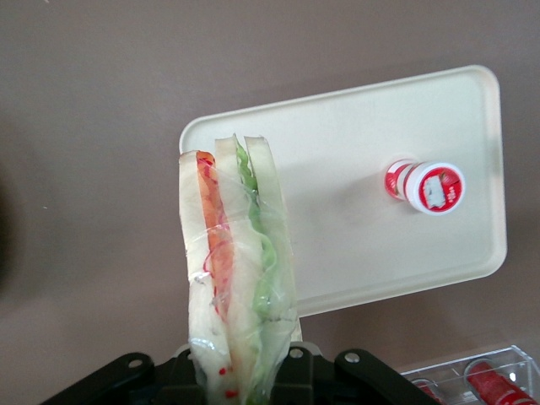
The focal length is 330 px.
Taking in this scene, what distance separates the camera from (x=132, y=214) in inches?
15.33

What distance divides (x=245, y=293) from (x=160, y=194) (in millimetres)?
304

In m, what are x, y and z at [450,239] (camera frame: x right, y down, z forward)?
(0.230, 0.041, 0.422)

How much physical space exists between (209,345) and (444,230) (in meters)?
0.394

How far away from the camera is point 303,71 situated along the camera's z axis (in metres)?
0.371

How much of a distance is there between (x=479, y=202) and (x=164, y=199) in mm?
394

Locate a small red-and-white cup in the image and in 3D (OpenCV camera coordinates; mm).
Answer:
(426, 188), at (151, -19, 321)

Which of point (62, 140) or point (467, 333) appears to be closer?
point (62, 140)

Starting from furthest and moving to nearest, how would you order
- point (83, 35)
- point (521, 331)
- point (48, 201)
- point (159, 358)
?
point (521, 331)
point (159, 358)
point (48, 201)
point (83, 35)

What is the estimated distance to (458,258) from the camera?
42.9cm

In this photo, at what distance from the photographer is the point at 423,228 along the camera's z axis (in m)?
0.415

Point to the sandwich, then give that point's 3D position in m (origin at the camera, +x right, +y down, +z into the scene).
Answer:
[236, 270], at (-0.013, 0.022, 0.117)

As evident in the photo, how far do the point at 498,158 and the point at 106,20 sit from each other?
48.3 cm

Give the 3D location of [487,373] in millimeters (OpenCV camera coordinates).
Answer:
(297, 230, 451)

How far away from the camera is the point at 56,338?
1.355 ft

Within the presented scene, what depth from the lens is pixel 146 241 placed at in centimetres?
39.7

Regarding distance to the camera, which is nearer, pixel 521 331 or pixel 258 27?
pixel 258 27

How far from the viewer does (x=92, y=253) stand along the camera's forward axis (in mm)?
395

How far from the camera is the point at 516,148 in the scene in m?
0.406

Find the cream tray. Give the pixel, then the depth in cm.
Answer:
(354,152), 39.0 cm
